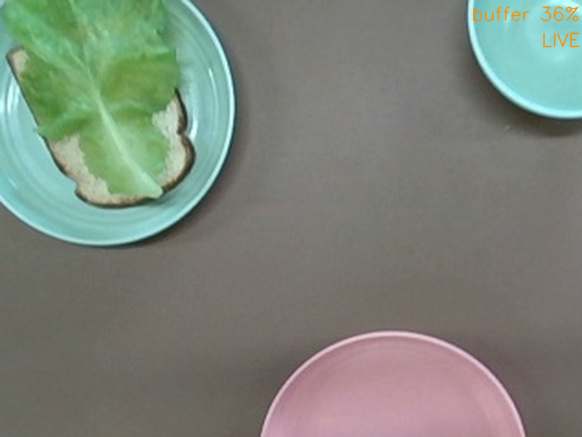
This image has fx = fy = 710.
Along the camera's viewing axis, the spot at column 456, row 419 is 51.9 centimeters out.
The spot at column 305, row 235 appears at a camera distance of 54.3 centimeters.
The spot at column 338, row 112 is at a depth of 54.0 centimeters.
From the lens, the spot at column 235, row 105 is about 55.3 centimeters away.
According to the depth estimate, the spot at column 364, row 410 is 53.2 centimeters from the camera.
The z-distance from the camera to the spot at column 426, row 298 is 52.6 centimeters.
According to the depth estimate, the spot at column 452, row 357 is 50.9 centimeters from the camera.
